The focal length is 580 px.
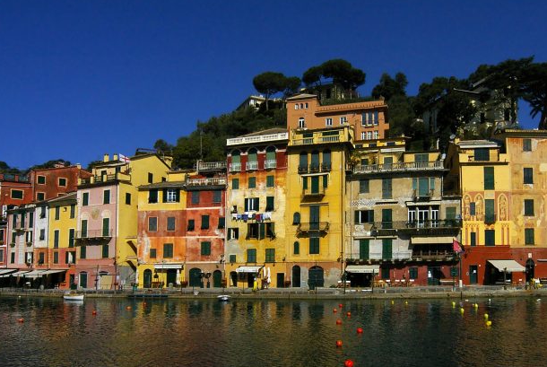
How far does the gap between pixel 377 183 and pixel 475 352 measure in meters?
35.5

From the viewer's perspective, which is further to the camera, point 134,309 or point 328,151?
point 328,151

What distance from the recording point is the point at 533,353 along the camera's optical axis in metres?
31.2

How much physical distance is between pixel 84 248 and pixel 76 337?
38.7 m

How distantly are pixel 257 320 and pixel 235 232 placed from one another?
83.6ft

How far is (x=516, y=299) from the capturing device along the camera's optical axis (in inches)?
2152

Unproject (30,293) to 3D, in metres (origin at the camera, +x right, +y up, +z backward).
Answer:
(-30.01, -13.65, -71.30)

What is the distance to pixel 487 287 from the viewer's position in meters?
57.4

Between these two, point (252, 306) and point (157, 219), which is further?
point (157, 219)

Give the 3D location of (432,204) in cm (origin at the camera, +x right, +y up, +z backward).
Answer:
(1738, -226, -6371)

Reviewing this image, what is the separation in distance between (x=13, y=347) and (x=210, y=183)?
3822 cm

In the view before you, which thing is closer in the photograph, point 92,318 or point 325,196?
point 92,318

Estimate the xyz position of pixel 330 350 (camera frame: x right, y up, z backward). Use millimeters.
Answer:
(3194, -9375, -32642)

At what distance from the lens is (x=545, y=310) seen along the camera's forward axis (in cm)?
4725

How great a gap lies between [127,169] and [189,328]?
125ft

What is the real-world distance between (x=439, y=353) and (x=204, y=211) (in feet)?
141

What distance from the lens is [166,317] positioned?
4767 cm

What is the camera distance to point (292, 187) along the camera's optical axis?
6798 cm

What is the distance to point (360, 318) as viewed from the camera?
1750 inches

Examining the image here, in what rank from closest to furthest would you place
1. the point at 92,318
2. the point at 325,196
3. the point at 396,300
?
1. the point at 92,318
2. the point at 396,300
3. the point at 325,196

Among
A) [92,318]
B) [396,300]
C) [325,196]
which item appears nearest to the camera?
[92,318]

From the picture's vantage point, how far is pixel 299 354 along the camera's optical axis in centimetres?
3141

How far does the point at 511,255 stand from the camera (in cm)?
6250
